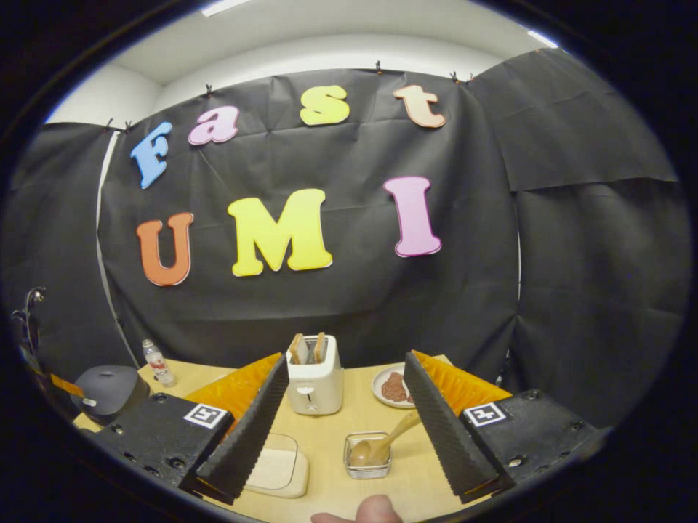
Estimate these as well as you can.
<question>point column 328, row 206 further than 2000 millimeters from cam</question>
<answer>No</answer>
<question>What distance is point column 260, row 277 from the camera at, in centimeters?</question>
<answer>About 76.1 centimeters</answer>
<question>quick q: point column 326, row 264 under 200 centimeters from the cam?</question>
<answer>Yes</answer>
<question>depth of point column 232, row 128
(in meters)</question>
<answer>About 0.720 meters</answer>
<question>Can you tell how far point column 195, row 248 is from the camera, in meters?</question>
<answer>About 0.732 meters</answer>
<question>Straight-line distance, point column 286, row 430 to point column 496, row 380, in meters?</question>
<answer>About 0.977 meters</answer>
